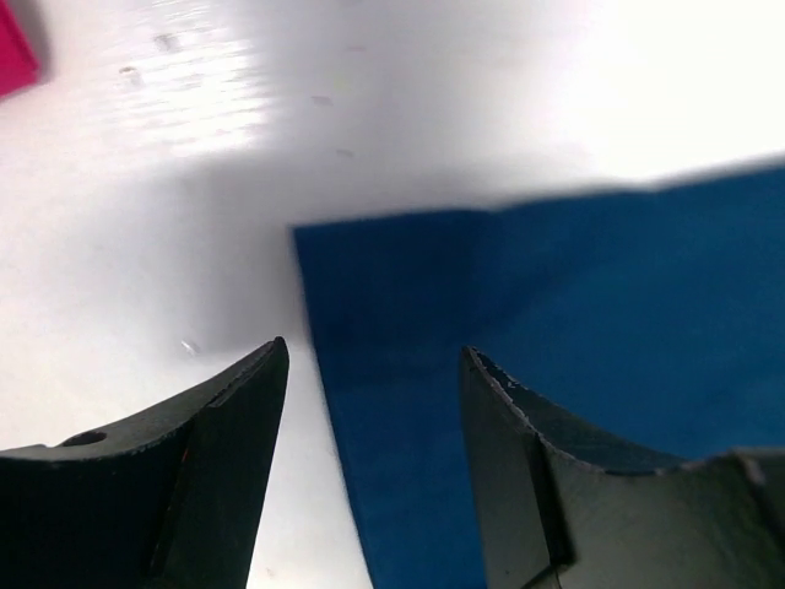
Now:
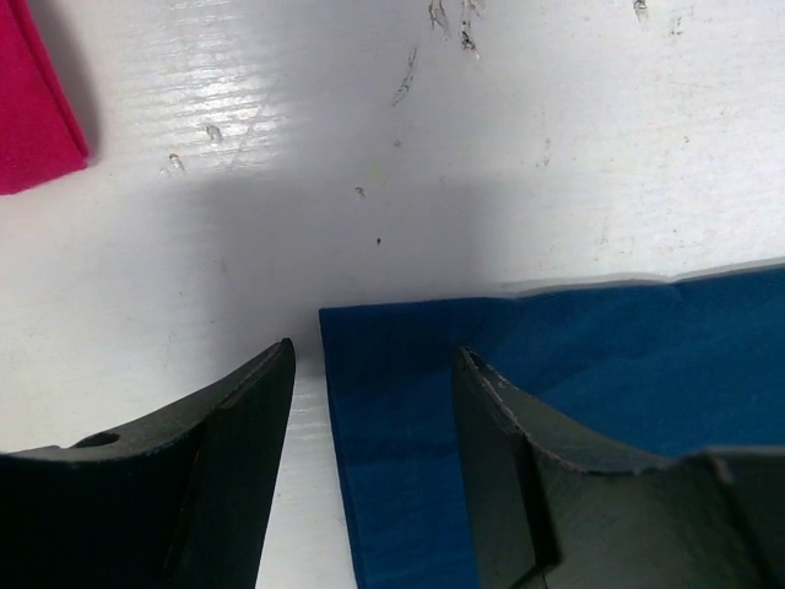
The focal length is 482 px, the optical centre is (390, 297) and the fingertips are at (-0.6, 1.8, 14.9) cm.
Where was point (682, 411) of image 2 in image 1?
[661, 323]
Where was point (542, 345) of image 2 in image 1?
[518, 255]
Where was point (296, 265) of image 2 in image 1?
[262, 182]
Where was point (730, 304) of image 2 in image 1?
[705, 208]
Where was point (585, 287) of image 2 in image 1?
[560, 195]
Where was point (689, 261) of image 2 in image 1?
[661, 164]
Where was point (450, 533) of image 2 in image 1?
[441, 461]
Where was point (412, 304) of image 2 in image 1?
[385, 219]
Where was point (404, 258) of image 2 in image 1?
[372, 170]
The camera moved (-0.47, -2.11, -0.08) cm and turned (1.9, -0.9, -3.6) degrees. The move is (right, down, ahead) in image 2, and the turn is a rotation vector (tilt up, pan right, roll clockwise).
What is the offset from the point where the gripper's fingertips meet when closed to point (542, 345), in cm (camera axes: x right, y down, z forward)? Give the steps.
In image 1: (518, 255)
Lens distortion: small
Corrected for the turn = (518, 255) rotated by (-1.9, 0.9, 3.6) degrees = (528, 279)
Disparity in y = 279 - 345 = -66 px
Pixels from centre = 279 - 297 = -18 px
Depth = (focal length * move down - pixels from centre * move ahead) / disparity = (482 * (-2.11) - (-18) * (-0.08)) / (-66) = (-1017.02 - 1.44) / (-66) = -1018.46 / (-66) = 15.4 cm
Right of the camera = (x - centre x) * depth / focal length = (542 - 390) * 15.4 / 482 = 4.9 cm
Down from the camera = (y - centre y) * depth / focal length = (345 - 297) * 15.4 / 482 = 1.5 cm
From the fingertips = (right, down, depth) - fingertips = (4.9, 1.5, 15.4) - (-0.6, 1.8, 14.9) = (5.5, -0.3, 0.5) cm
Between the fingers? no
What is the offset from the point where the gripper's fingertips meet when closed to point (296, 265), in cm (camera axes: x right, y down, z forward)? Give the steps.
In image 1: (262, 182)
Lens distortion: small
Corrected for the turn = (262, 182) rotated by (-1.9, 0.9, 3.6) degrees = (278, 192)
Disparity in y = 192 - 265 = -73 px
Pixels from centre = 192 - 297 = -105 px
Depth = (focal length * move down - pixels from centre * move ahead) / disparity = (482 * (-2.11) - (-105) * (-0.08)) / (-73) = (-1017.02 - 8.4) / (-73) = -1025.42 / (-73) = 14.0 cm
Right of the camera = (x - centre x) * depth / focal length = (296 - 390) * 14.0 / 482 = -2.7 cm
Down from the camera = (y - centre y) * depth / focal length = (265 - 297) * 14.0 / 482 = -0.9 cm
From the fingertips = (right, down, depth) - fingertips = (-2.7, -0.9, 14.0) - (-0.6, 1.8, 14.9) = (-2.1, -2.7, -0.9) cm
Between the fingers? no
